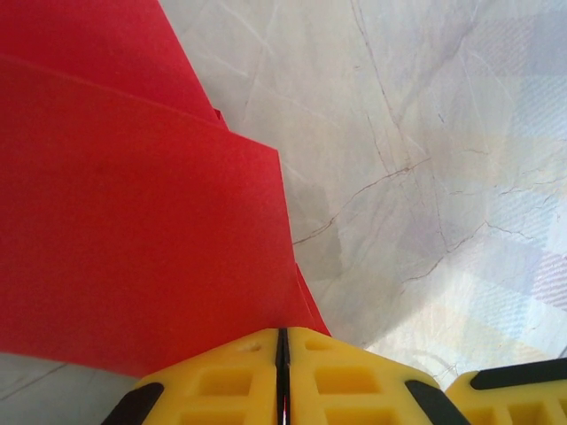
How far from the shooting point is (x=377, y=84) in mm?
93

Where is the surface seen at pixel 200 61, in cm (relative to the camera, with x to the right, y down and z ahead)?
(-1.4, -2.7, 6.2)

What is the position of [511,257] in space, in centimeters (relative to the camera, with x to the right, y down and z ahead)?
(14.3, 2.7, 21.1)

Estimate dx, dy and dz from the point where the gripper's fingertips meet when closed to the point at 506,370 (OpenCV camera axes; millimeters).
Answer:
(61, 7, 0)

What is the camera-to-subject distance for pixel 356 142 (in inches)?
3.70

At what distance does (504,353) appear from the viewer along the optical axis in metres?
0.263

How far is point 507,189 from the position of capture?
0.175 m

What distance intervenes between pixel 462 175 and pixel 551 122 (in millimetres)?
102

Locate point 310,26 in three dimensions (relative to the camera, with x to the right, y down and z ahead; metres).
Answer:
(0.007, -0.041, 0.075)

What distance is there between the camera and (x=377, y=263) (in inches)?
4.57

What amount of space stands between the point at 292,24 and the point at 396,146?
2.01 inches

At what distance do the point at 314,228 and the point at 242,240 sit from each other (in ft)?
0.082

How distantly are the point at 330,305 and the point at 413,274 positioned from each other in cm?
4.7

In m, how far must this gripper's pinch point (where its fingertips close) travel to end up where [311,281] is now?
0.019

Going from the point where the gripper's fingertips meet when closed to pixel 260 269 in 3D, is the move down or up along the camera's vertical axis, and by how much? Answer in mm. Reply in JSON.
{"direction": "up", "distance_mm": 22}

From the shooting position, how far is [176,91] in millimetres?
58

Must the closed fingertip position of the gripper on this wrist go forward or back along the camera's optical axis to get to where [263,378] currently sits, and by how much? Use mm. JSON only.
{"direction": "back", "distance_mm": 28}

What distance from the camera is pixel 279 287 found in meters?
0.084

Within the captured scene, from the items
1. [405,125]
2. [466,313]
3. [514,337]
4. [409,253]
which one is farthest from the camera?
[514,337]

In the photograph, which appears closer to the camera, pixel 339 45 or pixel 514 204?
pixel 339 45

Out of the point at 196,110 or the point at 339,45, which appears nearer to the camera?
the point at 196,110

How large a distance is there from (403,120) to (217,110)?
6.3 centimetres

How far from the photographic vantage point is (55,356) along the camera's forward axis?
58mm

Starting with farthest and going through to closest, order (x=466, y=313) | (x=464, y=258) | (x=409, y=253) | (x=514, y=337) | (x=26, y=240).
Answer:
(x=514, y=337) → (x=466, y=313) → (x=464, y=258) → (x=409, y=253) → (x=26, y=240)

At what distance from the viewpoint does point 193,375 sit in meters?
0.067

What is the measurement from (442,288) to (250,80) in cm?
13.2

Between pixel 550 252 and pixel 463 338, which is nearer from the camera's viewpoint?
pixel 463 338
